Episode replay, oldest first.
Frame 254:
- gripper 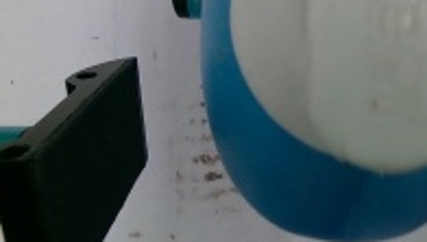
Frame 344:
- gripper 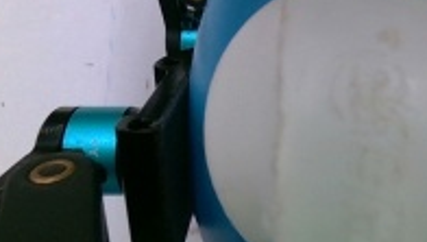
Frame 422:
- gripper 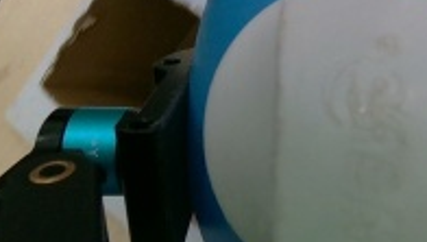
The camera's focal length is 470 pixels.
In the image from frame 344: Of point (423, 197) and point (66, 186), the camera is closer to point (423, 197).
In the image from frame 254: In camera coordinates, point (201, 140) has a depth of 299 millimeters.
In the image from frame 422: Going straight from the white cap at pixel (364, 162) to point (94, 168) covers 43 millimeters.
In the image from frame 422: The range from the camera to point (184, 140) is 93 millimeters.
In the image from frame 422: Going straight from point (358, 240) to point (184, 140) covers 45 millimeters.
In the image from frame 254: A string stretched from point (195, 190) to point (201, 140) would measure 31 millimeters.
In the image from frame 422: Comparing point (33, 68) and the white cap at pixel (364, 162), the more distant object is point (33, 68).
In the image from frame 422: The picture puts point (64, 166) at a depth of 79 millimeters.
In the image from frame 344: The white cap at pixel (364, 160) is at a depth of 54 millimeters.
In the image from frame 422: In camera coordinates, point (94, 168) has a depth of 78 millimeters.
